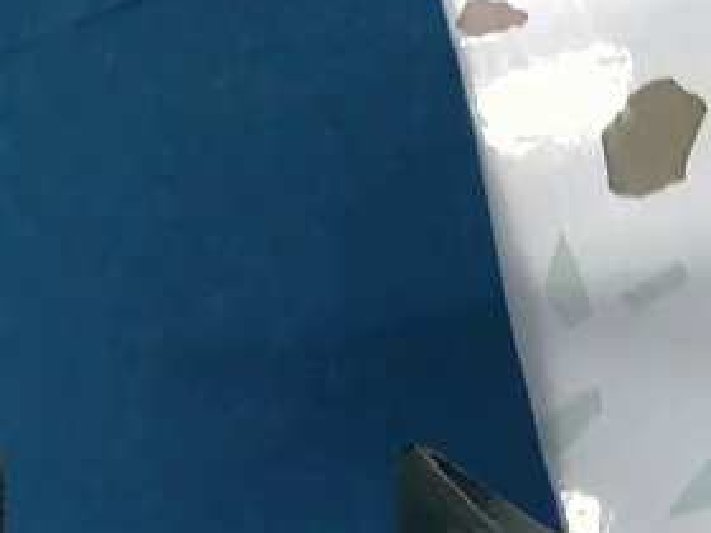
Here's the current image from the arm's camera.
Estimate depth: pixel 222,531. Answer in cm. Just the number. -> 20.5
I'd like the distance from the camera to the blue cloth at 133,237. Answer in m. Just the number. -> 0.201
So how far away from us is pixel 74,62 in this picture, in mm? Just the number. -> 199
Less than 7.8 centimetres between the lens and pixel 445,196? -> no
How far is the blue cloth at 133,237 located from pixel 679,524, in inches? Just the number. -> 4.5
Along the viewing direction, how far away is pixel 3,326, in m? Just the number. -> 0.214
